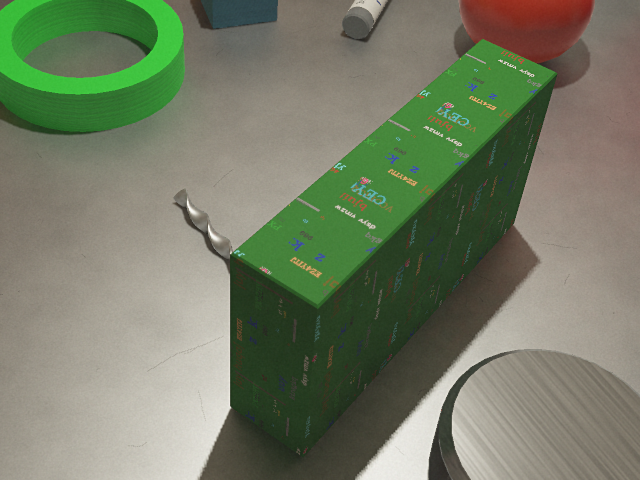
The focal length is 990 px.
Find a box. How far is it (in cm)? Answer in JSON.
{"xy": [380, 243], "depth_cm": 33.9}
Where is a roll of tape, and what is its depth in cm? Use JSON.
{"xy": [91, 94], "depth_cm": 49.1}
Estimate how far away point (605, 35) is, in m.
0.599
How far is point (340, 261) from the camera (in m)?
0.332
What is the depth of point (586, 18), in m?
0.540
